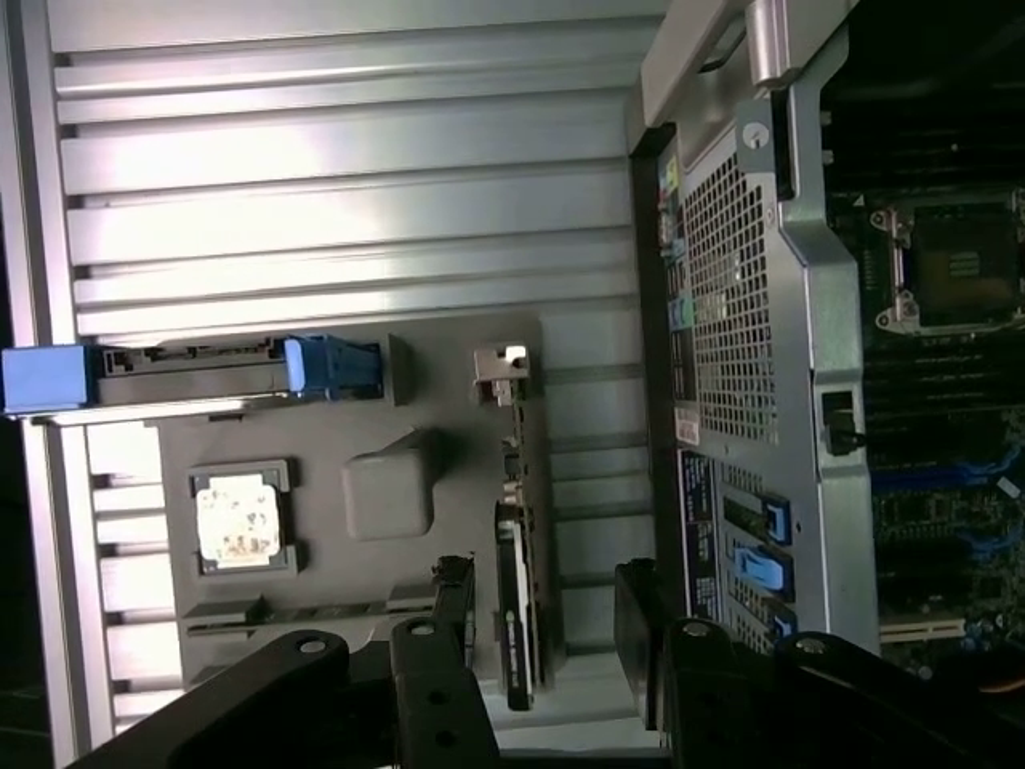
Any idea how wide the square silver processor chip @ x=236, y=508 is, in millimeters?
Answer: The square silver processor chip @ x=236, y=508: about 44 mm.
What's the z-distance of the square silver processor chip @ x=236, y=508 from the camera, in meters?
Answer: The camera is 0.338 m from the square silver processor chip @ x=236, y=508.
